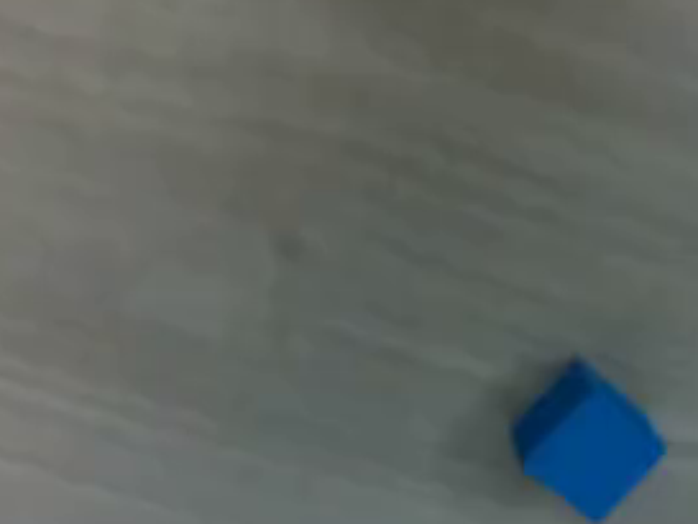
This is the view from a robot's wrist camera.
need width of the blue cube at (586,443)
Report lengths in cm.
3.3 cm

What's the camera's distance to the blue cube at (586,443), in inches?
14.5 in

